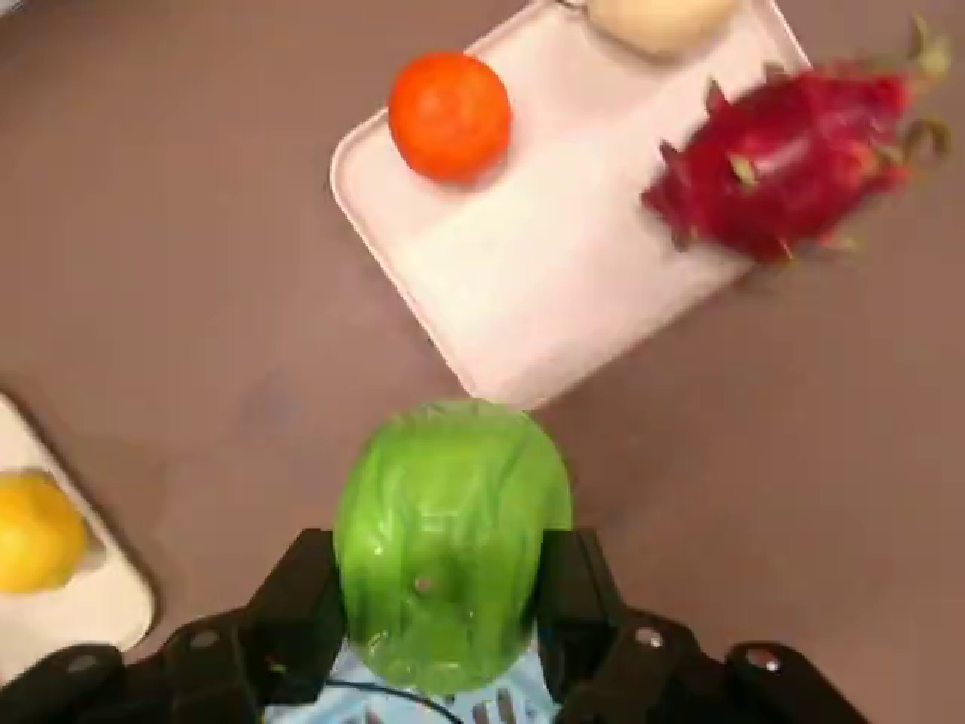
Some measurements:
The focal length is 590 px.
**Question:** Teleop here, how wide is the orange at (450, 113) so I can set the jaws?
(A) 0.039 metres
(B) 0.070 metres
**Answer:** (B)

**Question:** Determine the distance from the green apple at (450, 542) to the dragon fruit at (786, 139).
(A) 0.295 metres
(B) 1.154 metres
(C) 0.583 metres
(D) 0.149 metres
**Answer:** (A)

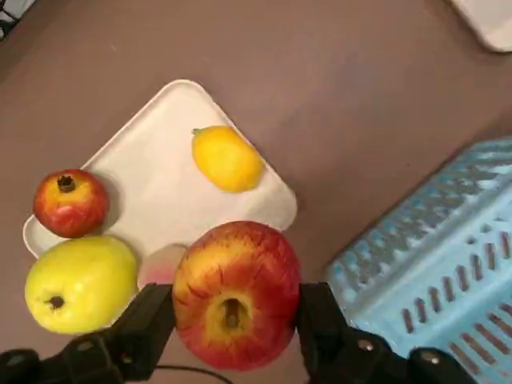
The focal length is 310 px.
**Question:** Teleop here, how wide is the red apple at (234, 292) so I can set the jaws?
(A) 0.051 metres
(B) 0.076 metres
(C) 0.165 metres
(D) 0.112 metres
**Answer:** (A)

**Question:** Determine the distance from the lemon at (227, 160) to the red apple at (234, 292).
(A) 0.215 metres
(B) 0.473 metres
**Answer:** (A)

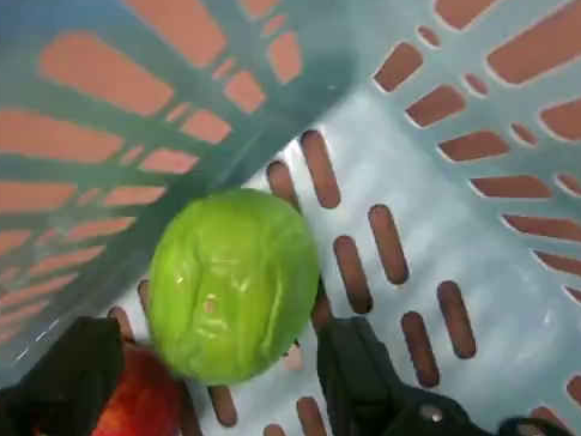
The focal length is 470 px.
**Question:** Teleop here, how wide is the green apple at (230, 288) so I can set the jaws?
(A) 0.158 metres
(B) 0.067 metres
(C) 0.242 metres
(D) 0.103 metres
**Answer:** (B)

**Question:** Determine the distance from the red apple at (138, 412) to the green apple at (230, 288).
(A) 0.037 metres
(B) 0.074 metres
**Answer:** (B)

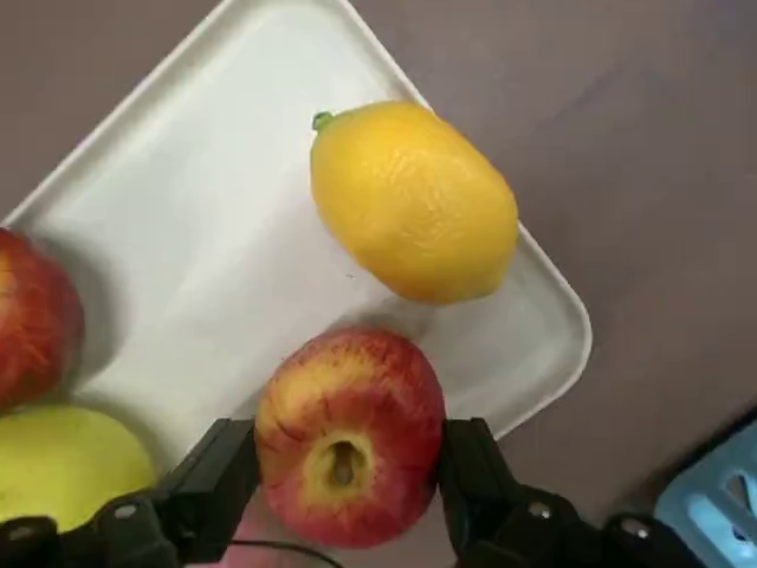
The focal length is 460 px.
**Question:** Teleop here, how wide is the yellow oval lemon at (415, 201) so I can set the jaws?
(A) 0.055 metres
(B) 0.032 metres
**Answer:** (A)

